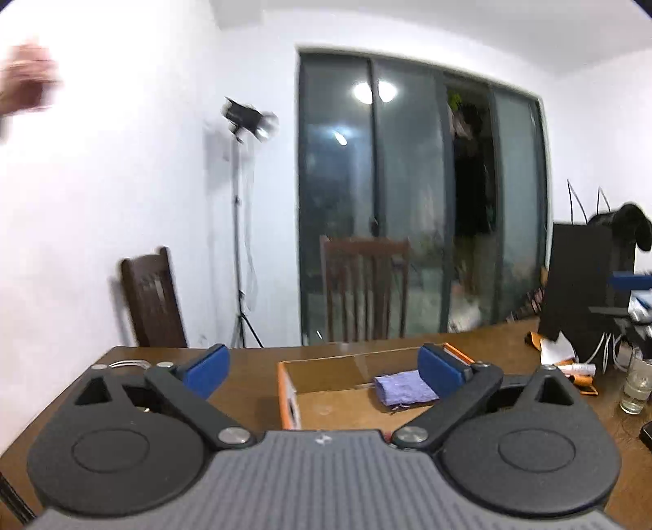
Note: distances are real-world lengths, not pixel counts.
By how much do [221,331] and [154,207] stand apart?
118.1cm

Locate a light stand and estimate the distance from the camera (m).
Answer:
(237, 244), 1.758 m

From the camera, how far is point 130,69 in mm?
666

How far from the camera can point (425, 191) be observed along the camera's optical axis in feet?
7.160

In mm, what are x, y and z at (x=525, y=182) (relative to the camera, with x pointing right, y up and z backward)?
(1827, 828, -2237)

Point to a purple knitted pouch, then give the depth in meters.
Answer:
(403,387), 0.481 meters

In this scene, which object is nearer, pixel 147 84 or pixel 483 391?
pixel 483 391

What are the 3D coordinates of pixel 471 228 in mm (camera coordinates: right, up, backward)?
(1313, 403, -2478)

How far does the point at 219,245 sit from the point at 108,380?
6.404 ft

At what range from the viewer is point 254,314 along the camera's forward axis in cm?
201.3

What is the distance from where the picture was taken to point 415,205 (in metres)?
2.197

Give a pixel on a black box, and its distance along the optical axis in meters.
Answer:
(582, 285), 0.525 meters

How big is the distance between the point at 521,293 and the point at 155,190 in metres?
2.927

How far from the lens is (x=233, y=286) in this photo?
1.973 m

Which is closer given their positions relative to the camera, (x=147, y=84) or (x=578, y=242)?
(x=578, y=242)

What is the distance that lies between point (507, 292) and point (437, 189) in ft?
3.846

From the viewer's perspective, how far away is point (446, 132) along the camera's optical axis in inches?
81.98

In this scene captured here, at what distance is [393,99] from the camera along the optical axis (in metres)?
2.014

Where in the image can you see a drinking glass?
(635, 383)

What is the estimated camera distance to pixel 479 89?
6.876ft

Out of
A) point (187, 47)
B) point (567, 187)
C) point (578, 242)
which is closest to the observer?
point (578, 242)
